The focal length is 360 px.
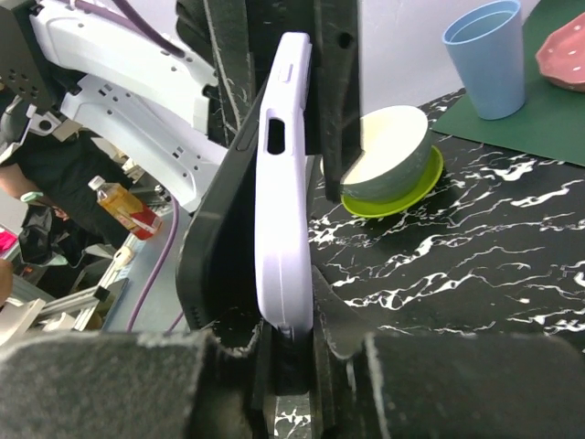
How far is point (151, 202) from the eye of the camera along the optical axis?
985 mm

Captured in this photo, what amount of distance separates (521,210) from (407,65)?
1.188ft

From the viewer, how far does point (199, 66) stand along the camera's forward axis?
1.061ft

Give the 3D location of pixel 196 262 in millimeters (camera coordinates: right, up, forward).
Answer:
(-23, -9, 84)

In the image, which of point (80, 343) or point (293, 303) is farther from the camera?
point (293, 303)

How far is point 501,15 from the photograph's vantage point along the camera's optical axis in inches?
17.43

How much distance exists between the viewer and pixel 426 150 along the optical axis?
44.8 centimetres

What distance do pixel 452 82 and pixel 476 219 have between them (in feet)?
1.101

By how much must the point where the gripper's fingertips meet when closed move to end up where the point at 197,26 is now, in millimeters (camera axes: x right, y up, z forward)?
(-71, 164, 113)

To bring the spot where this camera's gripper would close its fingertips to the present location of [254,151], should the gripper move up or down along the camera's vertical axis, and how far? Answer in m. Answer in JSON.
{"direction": "up", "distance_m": 0.041}

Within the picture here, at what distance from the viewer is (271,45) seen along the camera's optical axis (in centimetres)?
18.0

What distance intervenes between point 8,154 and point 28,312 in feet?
1.433

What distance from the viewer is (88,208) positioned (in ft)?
5.002

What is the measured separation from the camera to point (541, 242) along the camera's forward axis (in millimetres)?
347

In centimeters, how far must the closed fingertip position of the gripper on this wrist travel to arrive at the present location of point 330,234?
38.4

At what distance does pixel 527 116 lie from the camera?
0.465 meters

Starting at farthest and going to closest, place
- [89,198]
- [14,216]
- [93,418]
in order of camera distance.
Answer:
[14,216]
[89,198]
[93,418]

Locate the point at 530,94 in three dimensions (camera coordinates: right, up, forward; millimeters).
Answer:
(323, 178, 488)

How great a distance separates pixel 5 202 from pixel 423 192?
2154 millimetres

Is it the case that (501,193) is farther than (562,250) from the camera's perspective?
Yes

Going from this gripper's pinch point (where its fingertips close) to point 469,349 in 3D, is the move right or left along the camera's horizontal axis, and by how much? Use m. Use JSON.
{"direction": "right", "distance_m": 0.018}

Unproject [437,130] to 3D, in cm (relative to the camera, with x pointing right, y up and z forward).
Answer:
(21.9, 14.4, 55.3)

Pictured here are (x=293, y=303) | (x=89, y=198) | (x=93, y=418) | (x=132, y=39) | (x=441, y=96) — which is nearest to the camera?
(x=93, y=418)

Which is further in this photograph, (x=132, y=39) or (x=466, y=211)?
(x=466, y=211)

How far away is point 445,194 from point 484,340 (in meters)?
0.462

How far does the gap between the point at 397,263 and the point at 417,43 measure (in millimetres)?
399

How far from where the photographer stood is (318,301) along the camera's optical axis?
10.0 centimetres
